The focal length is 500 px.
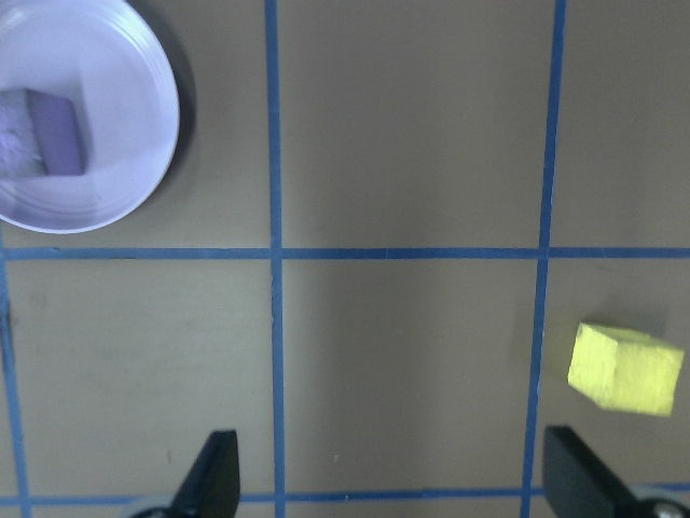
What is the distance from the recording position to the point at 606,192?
445 mm

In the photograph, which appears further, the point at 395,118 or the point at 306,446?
the point at 306,446

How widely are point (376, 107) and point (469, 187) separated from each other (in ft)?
0.349

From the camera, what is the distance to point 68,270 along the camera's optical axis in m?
0.435

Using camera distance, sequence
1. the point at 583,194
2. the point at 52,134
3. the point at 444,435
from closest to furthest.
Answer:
the point at 52,134, the point at 583,194, the point at 444,435

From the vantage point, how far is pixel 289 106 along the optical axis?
0.422 meters

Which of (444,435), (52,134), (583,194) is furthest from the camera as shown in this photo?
(444,435)

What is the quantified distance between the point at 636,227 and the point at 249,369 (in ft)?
1.229

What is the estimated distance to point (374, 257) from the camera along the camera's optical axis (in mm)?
445

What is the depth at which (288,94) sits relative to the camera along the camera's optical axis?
0.421 m

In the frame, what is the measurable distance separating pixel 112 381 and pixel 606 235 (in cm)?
46.7

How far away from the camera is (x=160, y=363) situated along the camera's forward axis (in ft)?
1.481

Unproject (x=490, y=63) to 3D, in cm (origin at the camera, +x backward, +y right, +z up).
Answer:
(-42.4, 11.8, 16.4)

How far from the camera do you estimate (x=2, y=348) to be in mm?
443

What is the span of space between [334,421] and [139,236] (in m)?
0.242

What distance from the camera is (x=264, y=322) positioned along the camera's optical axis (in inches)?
17.69

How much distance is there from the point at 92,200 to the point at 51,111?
0.077m

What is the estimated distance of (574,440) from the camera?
0.433 ft

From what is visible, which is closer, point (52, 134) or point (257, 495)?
point (52, 134)

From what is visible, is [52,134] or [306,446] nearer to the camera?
[52,134]

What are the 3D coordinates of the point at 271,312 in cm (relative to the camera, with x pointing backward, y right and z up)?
(-44.8, -7.2, -5.1)

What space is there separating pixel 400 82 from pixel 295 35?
0.095 metres

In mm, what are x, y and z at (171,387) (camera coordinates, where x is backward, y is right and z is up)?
(-455, -164, -120)
